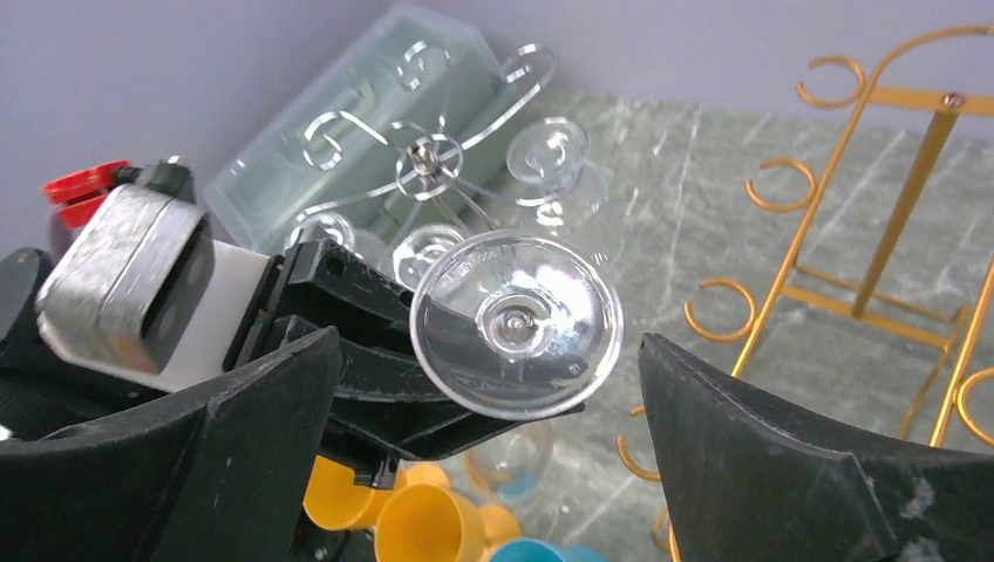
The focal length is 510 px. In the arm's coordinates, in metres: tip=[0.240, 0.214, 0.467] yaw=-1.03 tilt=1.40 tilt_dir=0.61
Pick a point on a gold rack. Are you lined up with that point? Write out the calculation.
Gold rack: at (951, 104)
Where the gripper would land if it went straight down: (509, 362)
Error right in the image ~ 0.204 m
Error up in the image ~ 0.151 m
Image right, in the arm's axes = (cos(yaw), sin(yaw)) = (cos(-1.03), sin(-1.03)) = (0.515, -0.857)
Image up, in the arm's axes = (-sin(yaw), cos(yaw)) = (0.857, 0.515)
Move = error right * image right + error up * image up = 0.204 * (0.515, -0.857) + 0.151 * (0.857, 0.515) = (0.234, -0.097) m
New position = tip + move = (0.240, 0.214) + (0.234, -0.097) = (0.474, 0.117) m
Length of the move = sqrt(0.234**2 + (-0.097)**2) = 0.253 m
Lined up (within 0.02 m)? 0.253 >= 0.02, so no
